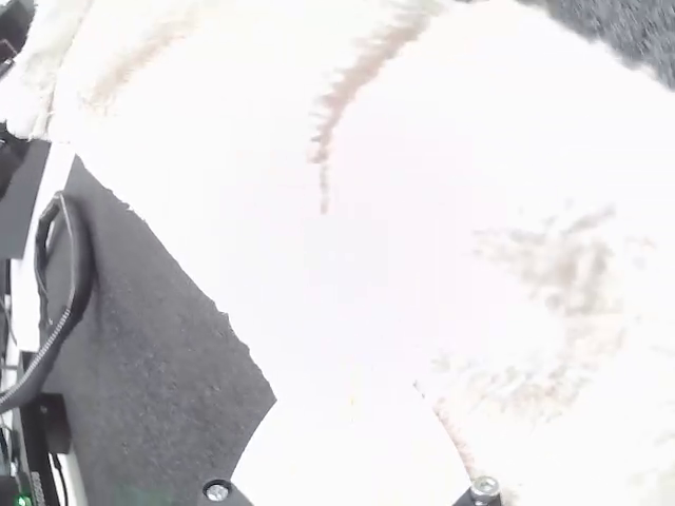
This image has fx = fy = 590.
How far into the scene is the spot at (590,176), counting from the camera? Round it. Around 4 in.
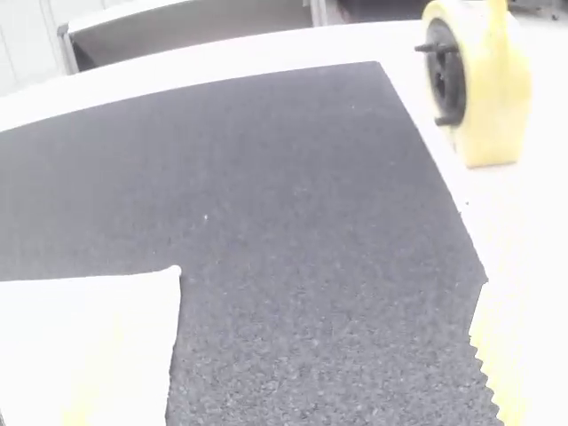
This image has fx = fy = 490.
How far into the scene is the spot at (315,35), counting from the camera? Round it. Around 37 in.
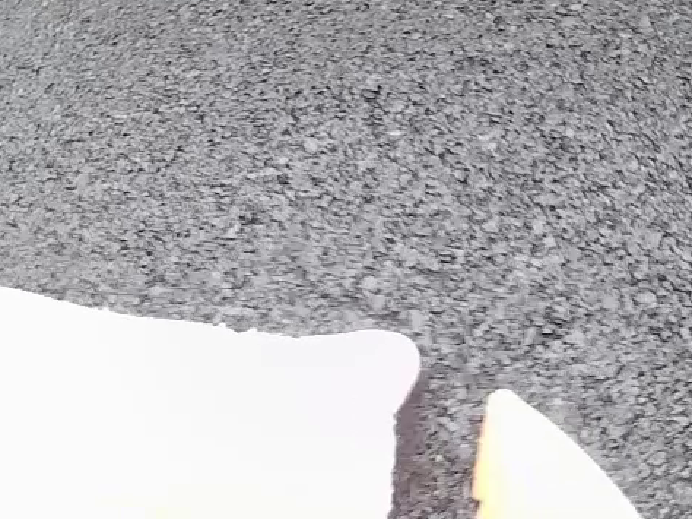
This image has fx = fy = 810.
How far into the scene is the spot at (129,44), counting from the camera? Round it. Around 7 in.
